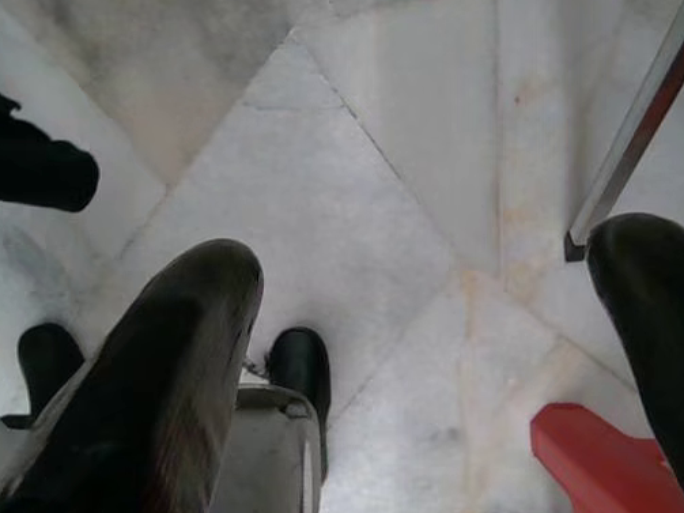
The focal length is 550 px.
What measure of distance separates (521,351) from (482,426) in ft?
0.324

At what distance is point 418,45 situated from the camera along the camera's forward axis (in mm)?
627

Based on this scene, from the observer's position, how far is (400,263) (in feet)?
2.075

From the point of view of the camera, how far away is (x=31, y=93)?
2.113ft

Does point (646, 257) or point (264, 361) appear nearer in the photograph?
point (646, 257)

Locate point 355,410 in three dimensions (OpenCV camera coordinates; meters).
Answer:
(0.017, 0.180, 0.639)

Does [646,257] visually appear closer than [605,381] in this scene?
Yes

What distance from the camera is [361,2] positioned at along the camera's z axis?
627 millimetres

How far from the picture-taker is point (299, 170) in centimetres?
63.4

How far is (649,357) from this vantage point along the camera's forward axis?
81 millimetres

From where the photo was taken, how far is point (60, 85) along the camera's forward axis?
64.2cm

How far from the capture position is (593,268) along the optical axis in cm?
9.9

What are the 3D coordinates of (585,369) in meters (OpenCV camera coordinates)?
(0.283, 0.132, 0.628)

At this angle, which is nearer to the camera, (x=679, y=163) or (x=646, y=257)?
(x=646, y=257)

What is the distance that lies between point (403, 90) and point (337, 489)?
1.544 feet

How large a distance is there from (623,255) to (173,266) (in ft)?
0.242

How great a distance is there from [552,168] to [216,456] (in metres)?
0.619

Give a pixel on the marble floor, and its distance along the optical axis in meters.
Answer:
[377, 163], 0.631 meters
